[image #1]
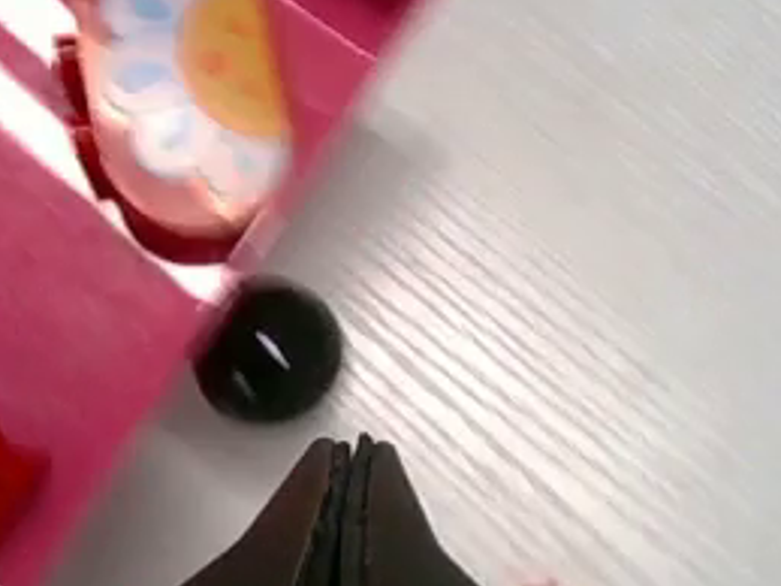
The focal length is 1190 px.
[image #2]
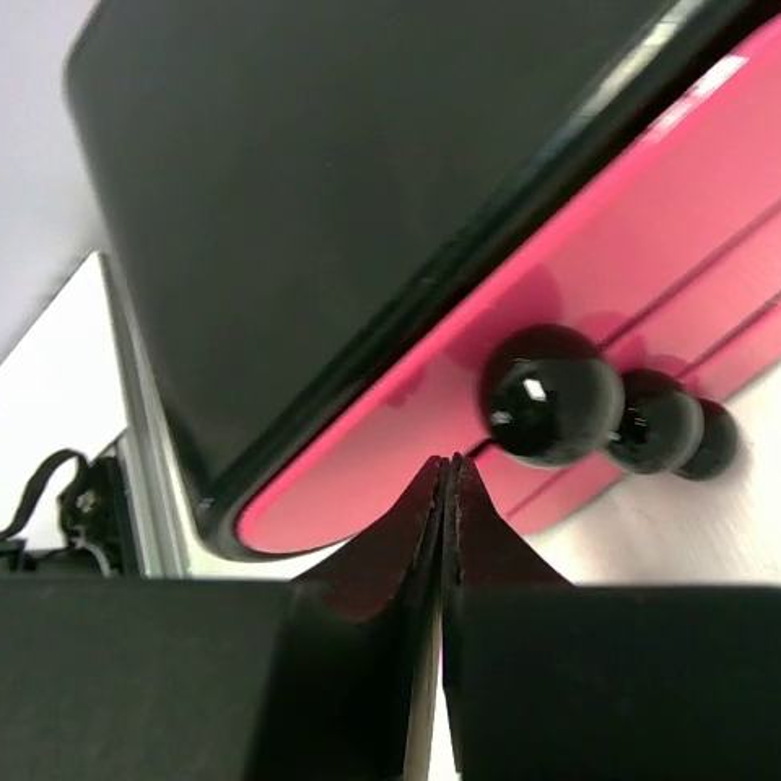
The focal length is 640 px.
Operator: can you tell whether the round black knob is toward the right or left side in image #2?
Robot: Right
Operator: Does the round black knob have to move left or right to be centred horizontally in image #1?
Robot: Right
